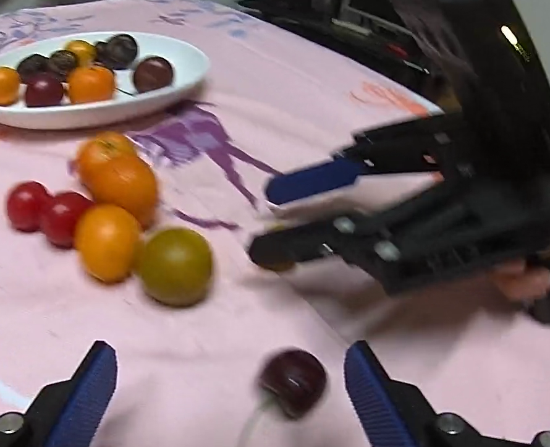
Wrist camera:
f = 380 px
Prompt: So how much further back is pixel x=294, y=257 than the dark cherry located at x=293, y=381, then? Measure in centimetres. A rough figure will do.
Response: 3

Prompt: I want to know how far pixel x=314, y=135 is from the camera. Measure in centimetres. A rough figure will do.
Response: 34

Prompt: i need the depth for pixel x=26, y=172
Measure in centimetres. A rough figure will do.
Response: 23

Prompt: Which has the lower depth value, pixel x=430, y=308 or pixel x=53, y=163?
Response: pixel x=430, y=308

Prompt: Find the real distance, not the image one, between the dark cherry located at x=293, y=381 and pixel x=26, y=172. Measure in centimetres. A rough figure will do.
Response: 23

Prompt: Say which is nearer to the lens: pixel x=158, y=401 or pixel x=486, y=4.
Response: pixel x=486, y=4

